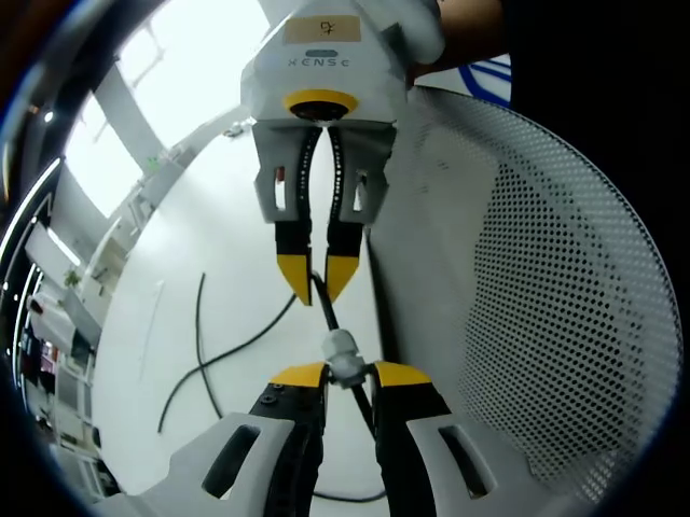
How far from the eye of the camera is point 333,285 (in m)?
0.13

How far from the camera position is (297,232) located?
0.377 feet

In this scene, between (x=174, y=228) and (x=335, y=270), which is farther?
(x=174, y=228)

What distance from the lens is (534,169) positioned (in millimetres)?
88

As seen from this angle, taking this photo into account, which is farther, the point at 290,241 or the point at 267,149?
the point at 290,241

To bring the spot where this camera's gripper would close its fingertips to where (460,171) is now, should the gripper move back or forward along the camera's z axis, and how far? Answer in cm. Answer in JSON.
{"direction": "forward", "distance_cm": 3.4}

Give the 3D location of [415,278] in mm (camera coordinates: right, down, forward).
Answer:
(69, 18, 230)

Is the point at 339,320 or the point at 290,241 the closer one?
the point at 290,241

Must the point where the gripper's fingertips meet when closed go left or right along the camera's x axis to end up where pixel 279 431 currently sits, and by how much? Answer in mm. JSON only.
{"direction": "left", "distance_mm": 23}

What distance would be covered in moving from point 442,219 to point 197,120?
8.289 ft

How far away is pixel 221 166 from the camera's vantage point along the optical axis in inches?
33.91

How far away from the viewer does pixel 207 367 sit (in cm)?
29.8

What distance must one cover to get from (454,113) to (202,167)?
4.412 feet

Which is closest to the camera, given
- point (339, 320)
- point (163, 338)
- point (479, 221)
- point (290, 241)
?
point (290, 241)

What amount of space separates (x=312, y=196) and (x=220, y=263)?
9.67 inches

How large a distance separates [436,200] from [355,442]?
263mm

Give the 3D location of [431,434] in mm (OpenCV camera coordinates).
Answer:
(23, 49, 48)

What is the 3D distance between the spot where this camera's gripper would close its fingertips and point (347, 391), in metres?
0.15

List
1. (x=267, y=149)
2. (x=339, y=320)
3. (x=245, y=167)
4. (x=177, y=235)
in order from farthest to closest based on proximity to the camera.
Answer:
(x=245, y=167) > (x=177, y=235) > (x=339, y=320) > (x=267, y=149)

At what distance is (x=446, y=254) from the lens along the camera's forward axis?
0.18 m

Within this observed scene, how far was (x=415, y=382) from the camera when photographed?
0.08 meters

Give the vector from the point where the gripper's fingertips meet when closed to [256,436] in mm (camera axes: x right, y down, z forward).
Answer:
(-31, -6, -67)

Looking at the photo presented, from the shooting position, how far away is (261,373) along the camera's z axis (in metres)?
0.27

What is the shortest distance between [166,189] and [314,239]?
1.37 metres

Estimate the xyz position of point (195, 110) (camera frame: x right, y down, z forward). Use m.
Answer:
(-1.510, -1.487, 1.493)

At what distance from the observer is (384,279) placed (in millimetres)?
304

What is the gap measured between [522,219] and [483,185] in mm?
40
